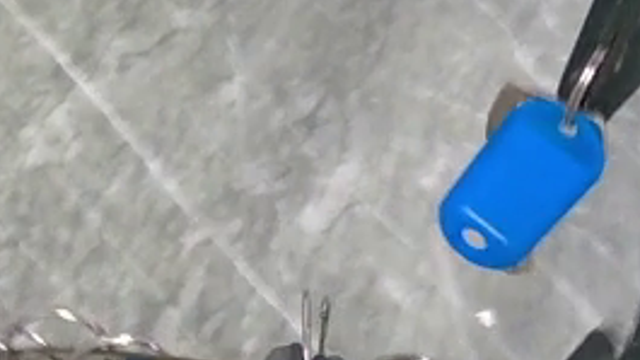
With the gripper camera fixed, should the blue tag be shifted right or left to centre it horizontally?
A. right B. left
B. left
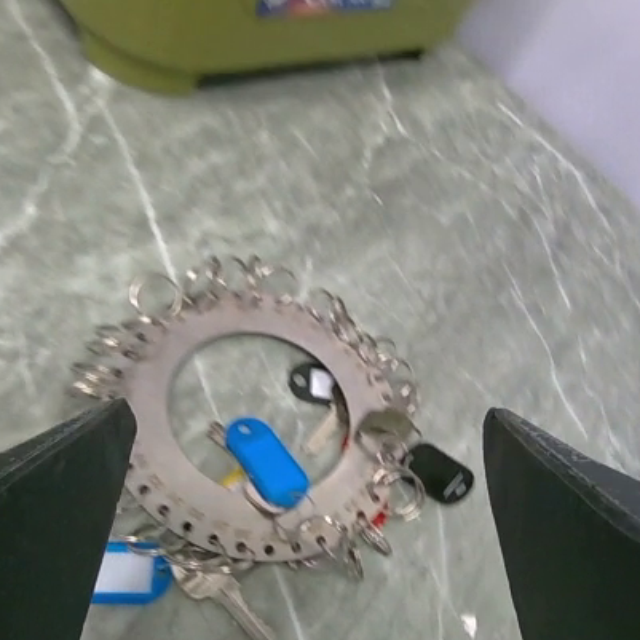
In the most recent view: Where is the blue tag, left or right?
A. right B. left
B. left
